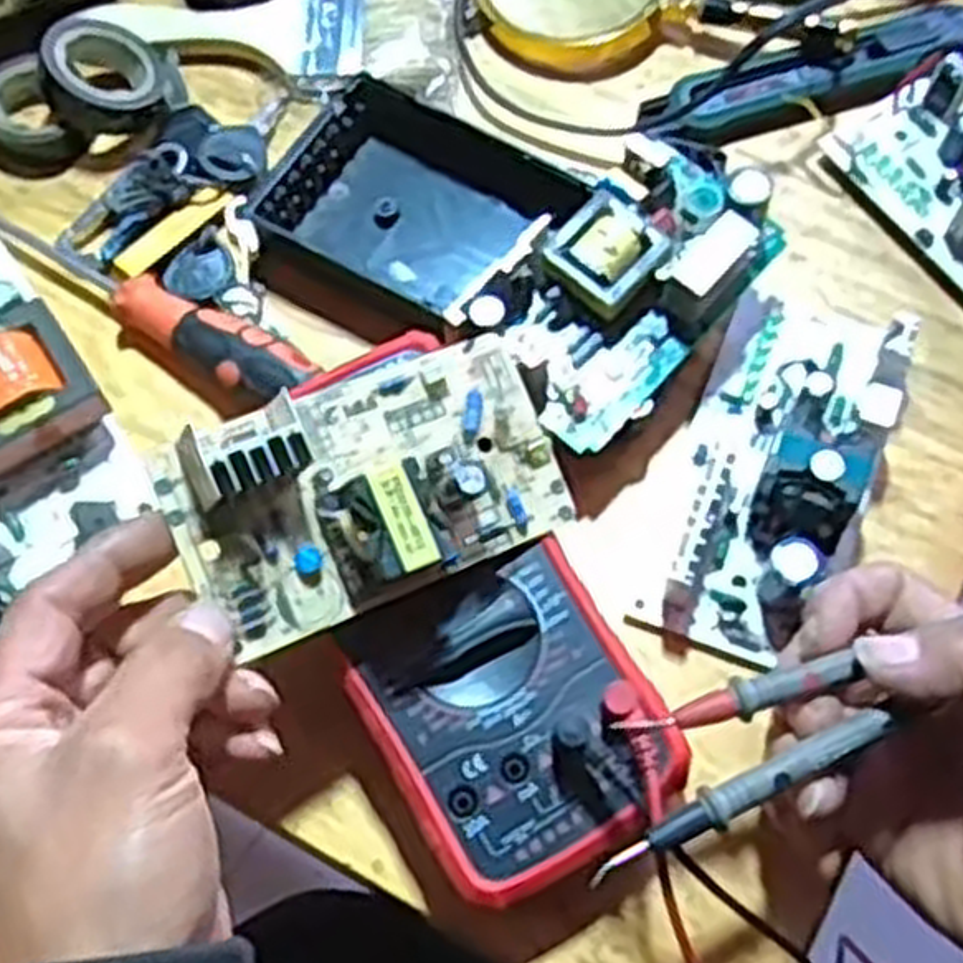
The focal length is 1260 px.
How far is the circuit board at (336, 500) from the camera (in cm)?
39.0
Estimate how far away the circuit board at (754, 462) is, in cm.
46.7
